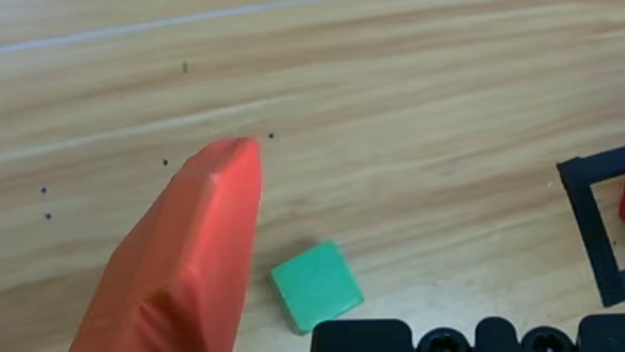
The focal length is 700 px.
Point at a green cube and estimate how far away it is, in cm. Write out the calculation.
Position in the image: (316, 286)
Opposite edges: (282, 303), (350, 270)
Size in pixels = sqrt((350 - 282)^2 + (303 - 270)^2) = 76 px
Real size ≈ 4.3 cm
Depth = focal length * real size / size in pixels = 700 * 4.3 / 76 = 39.6 cm
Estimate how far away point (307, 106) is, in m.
0.459
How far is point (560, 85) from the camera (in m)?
0.510
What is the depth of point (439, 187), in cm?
46.5
